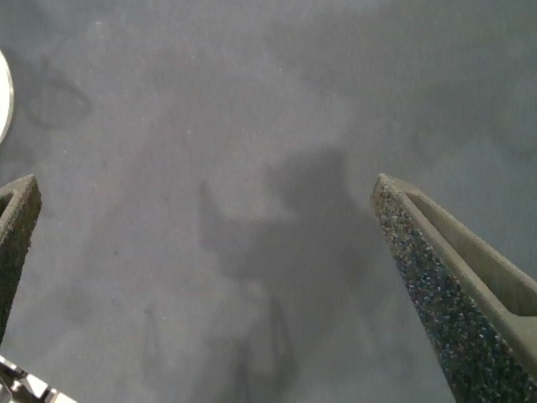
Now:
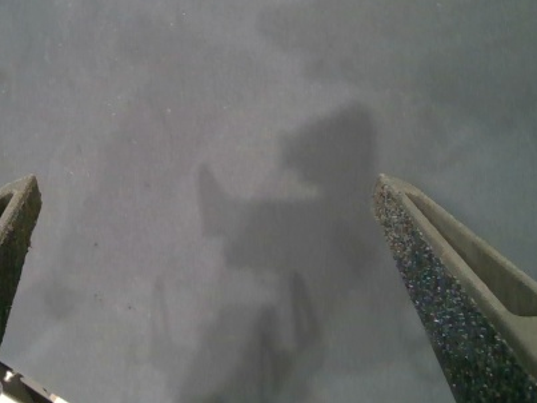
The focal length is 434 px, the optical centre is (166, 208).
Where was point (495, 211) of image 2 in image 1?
[473, 223]
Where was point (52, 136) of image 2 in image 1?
[79, 153]
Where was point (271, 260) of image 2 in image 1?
[278, 267]
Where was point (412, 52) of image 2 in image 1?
[401, 87]
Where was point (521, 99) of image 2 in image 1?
[492, 128]
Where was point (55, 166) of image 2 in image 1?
[80, 180]
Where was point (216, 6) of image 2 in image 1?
[233, 42]
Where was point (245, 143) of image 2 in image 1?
[257, 162]
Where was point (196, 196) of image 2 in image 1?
[211, 209]
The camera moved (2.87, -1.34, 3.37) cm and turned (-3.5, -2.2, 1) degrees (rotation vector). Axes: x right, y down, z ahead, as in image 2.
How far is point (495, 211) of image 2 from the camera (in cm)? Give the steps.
Same point in image 1: (473, 223)
Lens distortion: small
Corrected for the turn = (473, 223) rotated by (3.5, 2.2, -1) degrees = (499, 191)
Shift in y = 191 - 211 = -20 px
Pixels from centre = 191 - 208 = -17 px
Depth = (focal length × move down - pixels from centre × move ahead) / shift = (434 × (-1.34) - (-17) × 3.37) / (-20) = (-581.56 - (-57.29)) / (-20) = -524.27 / (-20) = 26.2 cm
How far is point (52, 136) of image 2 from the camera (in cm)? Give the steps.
Same point in image 1: (79, 153)
Lens distortion: small
Corrected for the turn = (79, 153) rotated by (3.5, 2.2, -1) degrees = (94, 128)
Shift in x = 94 - 52 = 42 px
Pixels from centre = 94 - 166 = -72 px
Depth = (focal length × move right - pixels from centre × move ahead) / shift = (434 × 2.87 - (-72) × 3.37) / 42 = (1245.58 - (-242.64)) / 42 = 1488.22 / 42 = 35.4 cm
